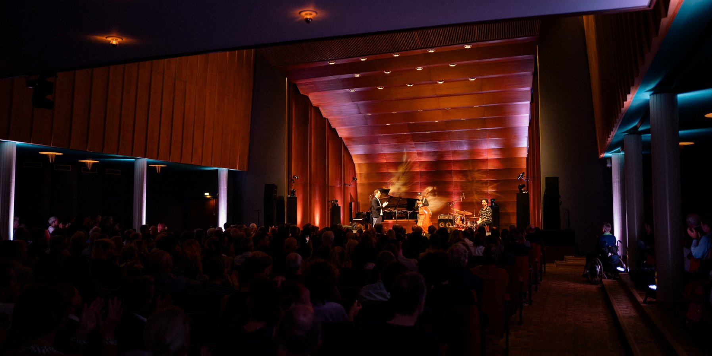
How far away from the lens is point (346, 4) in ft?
14.1

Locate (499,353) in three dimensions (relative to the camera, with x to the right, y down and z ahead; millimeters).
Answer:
(1556, 1913, 5348)

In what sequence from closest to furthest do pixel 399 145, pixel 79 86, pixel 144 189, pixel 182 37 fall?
pixel 182 37 → pixel 79 86 → pixel 144 189 → pixel 399 145

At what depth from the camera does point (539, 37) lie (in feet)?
50.6

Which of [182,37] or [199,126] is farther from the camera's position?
[199,126]

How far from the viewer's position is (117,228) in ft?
25.0

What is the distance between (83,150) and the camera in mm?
11211

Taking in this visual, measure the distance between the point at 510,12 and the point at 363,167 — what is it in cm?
2025

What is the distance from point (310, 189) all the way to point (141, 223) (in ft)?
27.1

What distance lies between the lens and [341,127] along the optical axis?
22812 millimetres

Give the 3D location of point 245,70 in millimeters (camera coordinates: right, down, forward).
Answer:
(-3882, -3791, 17328)

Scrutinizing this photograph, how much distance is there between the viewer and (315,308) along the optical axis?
3.12 meters

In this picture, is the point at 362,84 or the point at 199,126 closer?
the point at 199,126

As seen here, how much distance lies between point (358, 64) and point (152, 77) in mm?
7400

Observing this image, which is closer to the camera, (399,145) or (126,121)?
(126,121)

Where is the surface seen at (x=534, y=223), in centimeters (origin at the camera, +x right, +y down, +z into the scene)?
(631, 160, 1734)

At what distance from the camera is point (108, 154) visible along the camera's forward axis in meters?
12.1

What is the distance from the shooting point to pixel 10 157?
9.64m

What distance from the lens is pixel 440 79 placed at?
18.4m

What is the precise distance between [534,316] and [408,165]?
17.1 metres

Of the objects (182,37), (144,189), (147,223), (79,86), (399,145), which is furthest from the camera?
(399,145)

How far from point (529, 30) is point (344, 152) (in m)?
11.2

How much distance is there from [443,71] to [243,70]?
23.6ft
